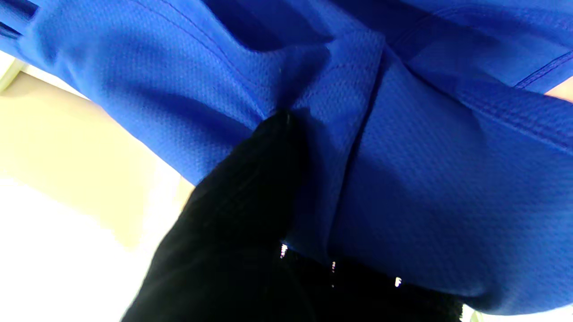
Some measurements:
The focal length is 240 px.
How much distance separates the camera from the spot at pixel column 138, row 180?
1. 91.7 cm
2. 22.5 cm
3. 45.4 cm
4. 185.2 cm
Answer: 3
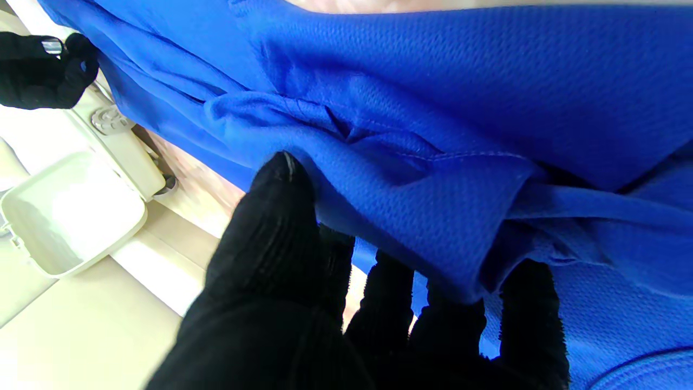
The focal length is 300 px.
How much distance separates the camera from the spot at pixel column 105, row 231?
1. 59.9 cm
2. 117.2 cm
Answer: 1
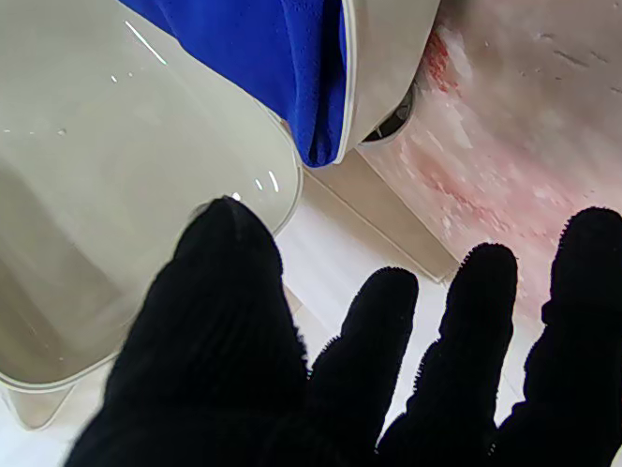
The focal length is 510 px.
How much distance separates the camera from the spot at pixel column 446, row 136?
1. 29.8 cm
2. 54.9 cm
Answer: 1
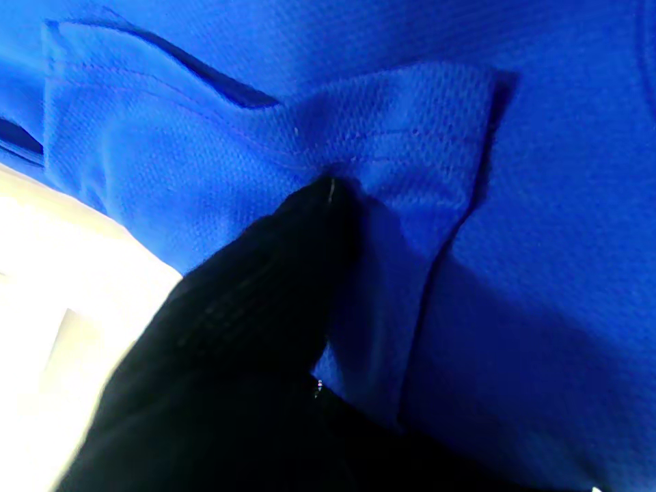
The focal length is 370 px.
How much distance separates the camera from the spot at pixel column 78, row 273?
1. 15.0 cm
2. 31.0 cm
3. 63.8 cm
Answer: 2
